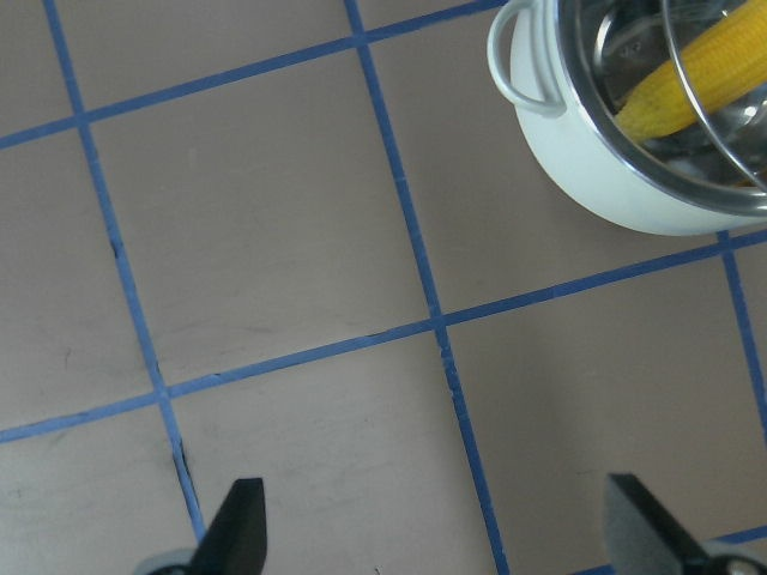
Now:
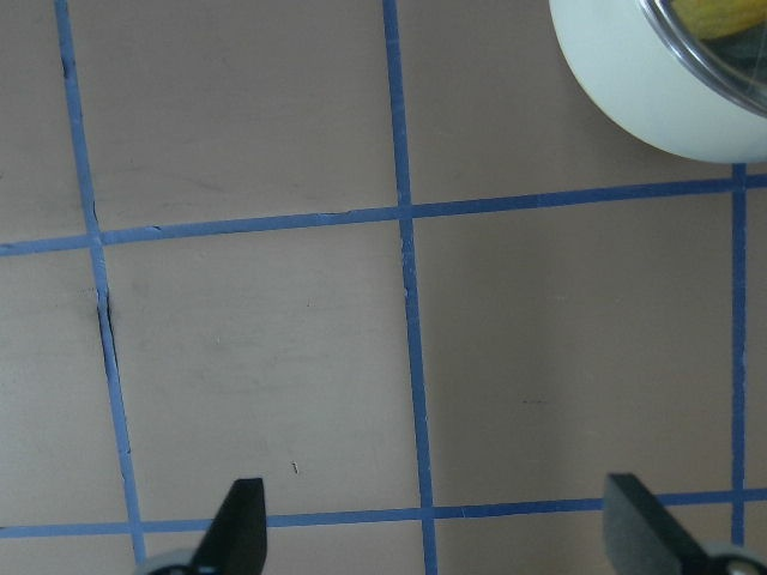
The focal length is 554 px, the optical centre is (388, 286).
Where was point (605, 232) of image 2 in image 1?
[619, 309]
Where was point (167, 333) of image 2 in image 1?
[240, 469]
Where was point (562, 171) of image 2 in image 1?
[570, 263]
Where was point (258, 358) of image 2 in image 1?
[327, 477]
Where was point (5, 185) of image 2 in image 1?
[74, 360]
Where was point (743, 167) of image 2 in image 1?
[726, 232]
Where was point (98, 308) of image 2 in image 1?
[174, 456]
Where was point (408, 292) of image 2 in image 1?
[453, 393]
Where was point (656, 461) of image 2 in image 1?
[707, 506]
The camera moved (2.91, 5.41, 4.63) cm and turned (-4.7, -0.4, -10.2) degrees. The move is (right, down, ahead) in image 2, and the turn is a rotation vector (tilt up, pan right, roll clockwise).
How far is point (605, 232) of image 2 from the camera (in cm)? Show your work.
Match in image 1: (619, 309)
Lens distortion: small
With the camera's turn undone = (619, 309) rotated by (4.7, 0.4, 10.2) degrees = (619, 305)
Parallax in y = 305 - 232 = 73 px
Pixels from centre = 305 - 286 = 19 px
Depth = (focal length * move down - pixels from centre * move ahead) / parallax = (554 * 5.41 - 19 * 4.63) / 73 = (2997.14 - 87.97) / 73 = 2909.17 / 73 = 39.9 cm
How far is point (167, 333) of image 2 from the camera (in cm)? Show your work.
Match in image 1: (240, 469)
Lens distortion: small
With the camera's turn undone = (240, 469) rotated by (4.7, 0.4, 10.2) degrees = (222, 392)
Parallax in y = 392 - 333 = 59 px
Pixels from centre = 392 - 286 = 106 px
Depth = (focal length * move down - pixels from centre * move ahead) / parallax = (554 * 5.41 - 106 * 4.63) / 59 = (2997.14 - 490.78) / 59 = 2506.36 / 59 = 42.5 cm
